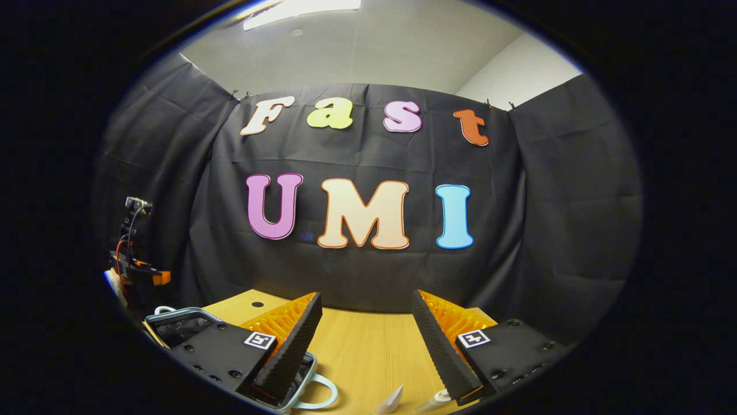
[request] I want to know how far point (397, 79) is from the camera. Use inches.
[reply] roughly 72.5 inches
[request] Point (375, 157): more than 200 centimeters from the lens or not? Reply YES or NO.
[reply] NO
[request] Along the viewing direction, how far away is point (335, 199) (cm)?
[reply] roughly 74.6 centimeters
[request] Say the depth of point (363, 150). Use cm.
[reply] roughly 79.1 centimeters
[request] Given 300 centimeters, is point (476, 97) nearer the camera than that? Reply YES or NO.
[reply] YES
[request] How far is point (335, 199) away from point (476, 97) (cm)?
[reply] roughly 209.9 centimeters
